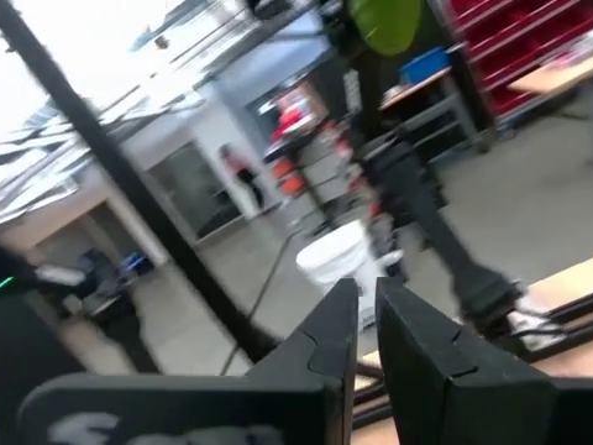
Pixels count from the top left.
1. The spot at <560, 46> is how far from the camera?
Roughly 11.6 feet.
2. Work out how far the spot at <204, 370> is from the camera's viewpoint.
Roughly 10.4 feet.
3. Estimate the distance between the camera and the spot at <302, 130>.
Roughly 8.8 feet.
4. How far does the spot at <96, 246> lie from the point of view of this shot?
Roughly 17.7 feet.
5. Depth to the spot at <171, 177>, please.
Roughly 18.6 feet.
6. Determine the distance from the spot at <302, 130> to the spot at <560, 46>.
Roughly 9.1 feet.
